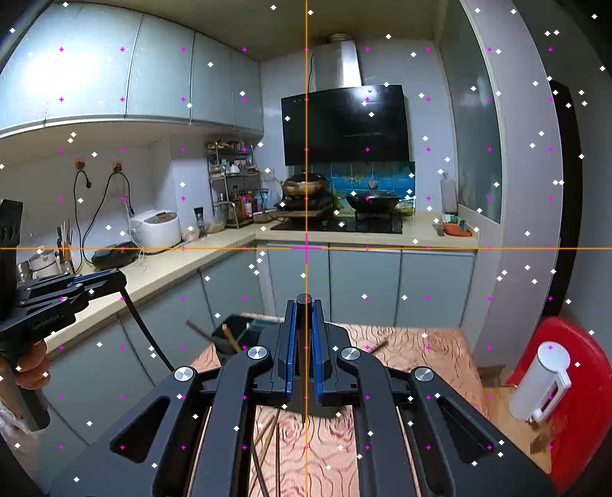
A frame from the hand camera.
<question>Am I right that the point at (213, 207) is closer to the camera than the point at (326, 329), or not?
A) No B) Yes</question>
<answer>A) No</answer>
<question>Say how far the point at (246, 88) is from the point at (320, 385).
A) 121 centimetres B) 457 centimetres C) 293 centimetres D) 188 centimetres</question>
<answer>D) 188 centimetres</answer>
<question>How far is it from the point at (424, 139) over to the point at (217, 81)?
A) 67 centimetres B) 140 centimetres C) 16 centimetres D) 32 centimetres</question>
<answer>B) 140 centimetres</answer>
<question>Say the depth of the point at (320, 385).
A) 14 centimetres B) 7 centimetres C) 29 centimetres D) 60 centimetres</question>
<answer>B) 7 centimetres</answer>
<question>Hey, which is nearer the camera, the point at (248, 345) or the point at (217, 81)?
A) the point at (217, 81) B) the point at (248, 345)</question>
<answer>B) the point at (248, 345)</answer>
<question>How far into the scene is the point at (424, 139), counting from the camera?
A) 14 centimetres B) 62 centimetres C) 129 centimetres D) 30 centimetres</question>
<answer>C) 129 centimetres</answer>
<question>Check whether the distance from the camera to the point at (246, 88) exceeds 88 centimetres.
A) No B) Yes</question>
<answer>B) Yes</answer>
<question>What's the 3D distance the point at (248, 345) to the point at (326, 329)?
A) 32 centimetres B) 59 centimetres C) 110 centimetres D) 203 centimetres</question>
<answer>A) 32 centimetres</answer>
